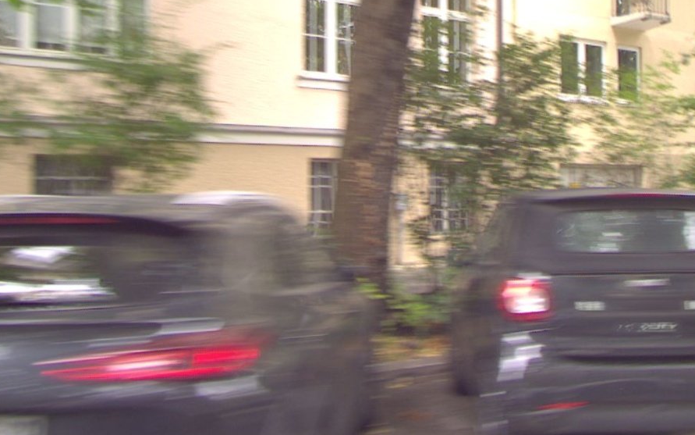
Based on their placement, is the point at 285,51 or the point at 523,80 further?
the point at 285,51

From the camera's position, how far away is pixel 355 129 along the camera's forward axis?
7625 mm

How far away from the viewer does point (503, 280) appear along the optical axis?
4.26 m

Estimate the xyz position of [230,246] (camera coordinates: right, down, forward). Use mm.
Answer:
(-422, 98, 2794)

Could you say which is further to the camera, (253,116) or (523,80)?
(253,116)

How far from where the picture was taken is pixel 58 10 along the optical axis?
12.3 m

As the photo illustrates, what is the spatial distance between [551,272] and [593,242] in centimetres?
47

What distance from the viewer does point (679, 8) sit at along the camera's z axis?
19.4 m

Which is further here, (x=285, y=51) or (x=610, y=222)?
(x=285, y=51)

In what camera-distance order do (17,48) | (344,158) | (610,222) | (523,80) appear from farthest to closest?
(17,48), (523,80), (344,158), (610,222)

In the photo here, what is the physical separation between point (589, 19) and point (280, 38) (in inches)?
316

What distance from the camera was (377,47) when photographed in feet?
24.9

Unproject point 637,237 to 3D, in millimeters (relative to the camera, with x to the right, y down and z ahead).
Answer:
(1673, 108, 4416)

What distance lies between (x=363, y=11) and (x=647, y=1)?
13.6 metres

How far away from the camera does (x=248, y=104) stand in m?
13.4

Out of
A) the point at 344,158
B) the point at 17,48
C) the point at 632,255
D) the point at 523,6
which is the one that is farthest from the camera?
the point at 523,6

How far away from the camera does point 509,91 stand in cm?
846

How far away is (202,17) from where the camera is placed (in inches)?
509

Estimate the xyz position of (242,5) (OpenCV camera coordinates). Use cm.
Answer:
(-185, -356, 1329)

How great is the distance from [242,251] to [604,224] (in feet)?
7.94

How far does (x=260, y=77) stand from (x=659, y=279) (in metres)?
10.3

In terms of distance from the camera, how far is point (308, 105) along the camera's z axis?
46.0 ft

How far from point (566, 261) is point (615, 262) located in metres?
0.26
